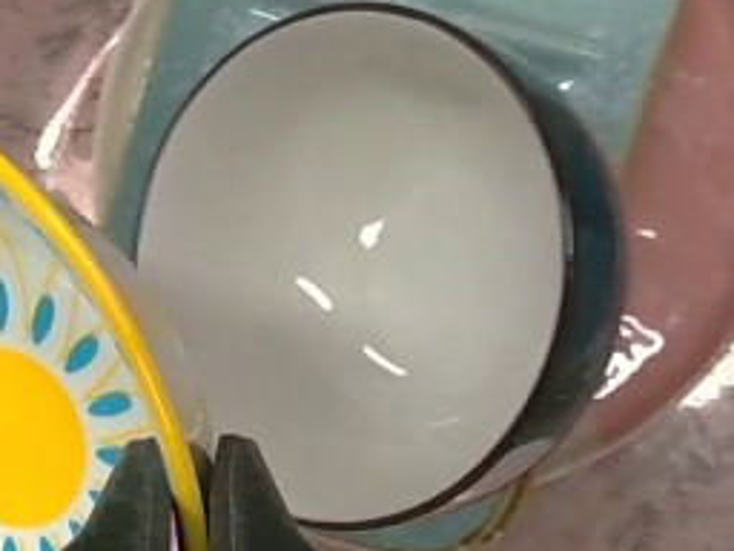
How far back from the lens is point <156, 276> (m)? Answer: Estimated at 0.272 m.
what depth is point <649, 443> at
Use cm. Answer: The depth is 34.2 cm.
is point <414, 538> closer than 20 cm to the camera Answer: no
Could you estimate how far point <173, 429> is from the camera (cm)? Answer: I'd estimate 12.1 cm.
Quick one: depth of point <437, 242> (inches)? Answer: It's 10.1 in away.
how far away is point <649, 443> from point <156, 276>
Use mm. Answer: Approximately 158 mm.
